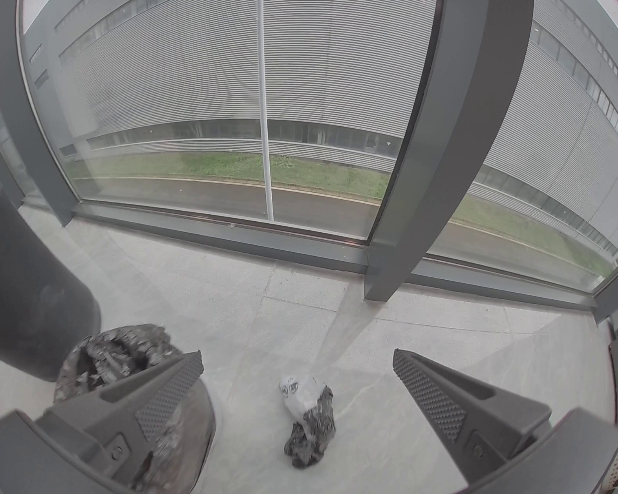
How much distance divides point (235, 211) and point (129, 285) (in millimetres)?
411

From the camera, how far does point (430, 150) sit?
10.42 inches

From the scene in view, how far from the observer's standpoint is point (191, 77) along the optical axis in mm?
325

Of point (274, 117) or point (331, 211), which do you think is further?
point (331, 211)

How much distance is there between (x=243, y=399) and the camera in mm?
353

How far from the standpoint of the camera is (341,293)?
539mm

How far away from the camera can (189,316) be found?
45.2 cm

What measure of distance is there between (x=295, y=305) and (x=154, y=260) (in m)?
0.47

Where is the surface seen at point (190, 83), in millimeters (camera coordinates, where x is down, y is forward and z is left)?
(-366, 336, 254)

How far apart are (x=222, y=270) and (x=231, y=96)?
0.44m

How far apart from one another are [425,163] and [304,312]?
0.41 meters

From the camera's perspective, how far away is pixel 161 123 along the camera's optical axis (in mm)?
412

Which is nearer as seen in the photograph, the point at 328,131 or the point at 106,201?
the point at 328,131

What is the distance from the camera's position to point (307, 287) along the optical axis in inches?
21.35

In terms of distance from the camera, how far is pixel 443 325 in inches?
18.94

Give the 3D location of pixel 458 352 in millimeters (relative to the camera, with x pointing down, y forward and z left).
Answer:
(269, 432, -395)

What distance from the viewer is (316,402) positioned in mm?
307

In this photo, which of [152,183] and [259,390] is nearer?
[259,390]

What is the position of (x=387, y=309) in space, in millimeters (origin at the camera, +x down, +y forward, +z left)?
(164, 513, -208)

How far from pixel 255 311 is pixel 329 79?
1.738ft

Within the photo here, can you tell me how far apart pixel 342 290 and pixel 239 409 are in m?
0.38
